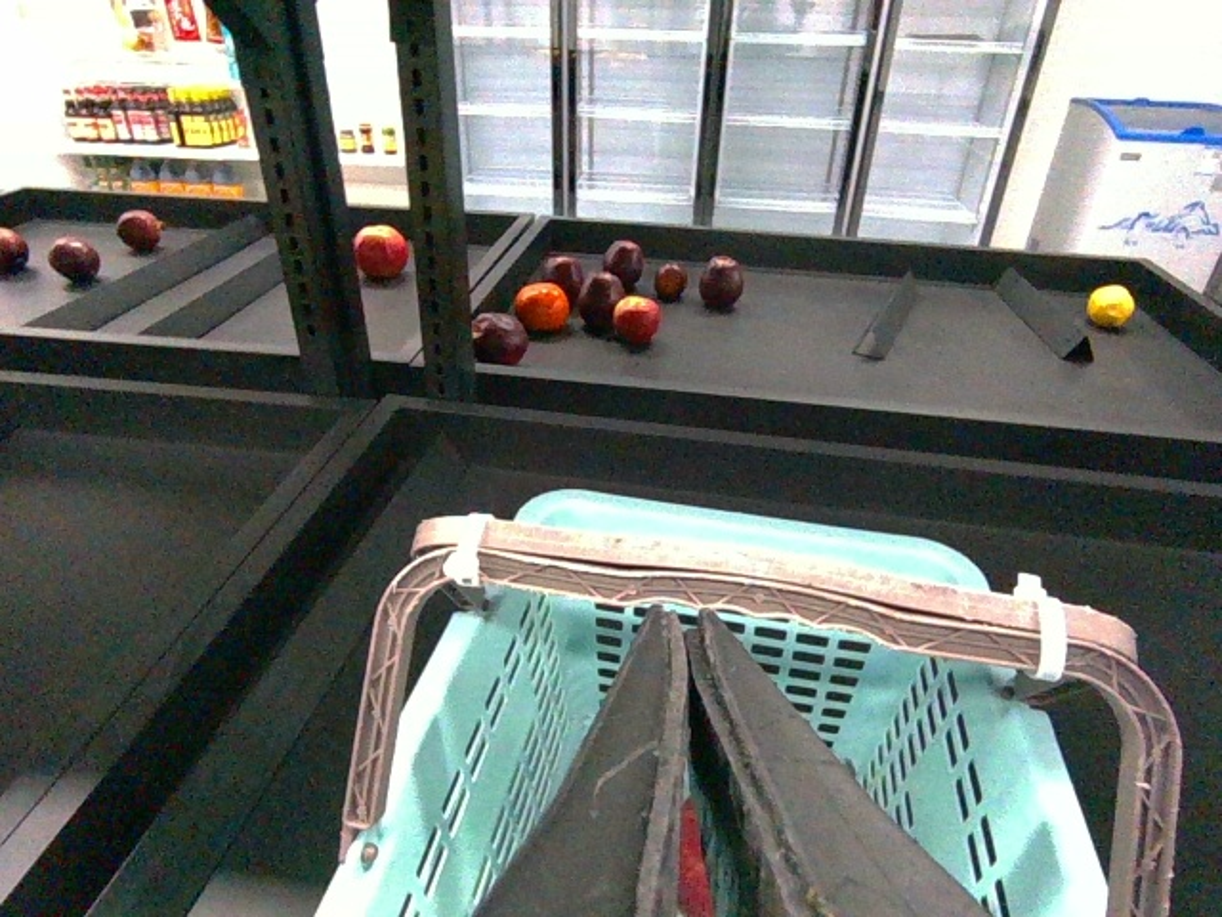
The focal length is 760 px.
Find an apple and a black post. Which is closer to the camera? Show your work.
Apple: at (638, 316), depth ≈ 120.4 cm
Black post: at (422, 33), depth ≈ 68.2 cm
Comparison: 68.2 < 120.4
Answer: black post
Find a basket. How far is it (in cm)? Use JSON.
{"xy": [957, 759], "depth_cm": 40.4}
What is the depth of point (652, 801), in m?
0.065
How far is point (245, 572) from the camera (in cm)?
62.6
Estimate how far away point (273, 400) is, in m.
0.899
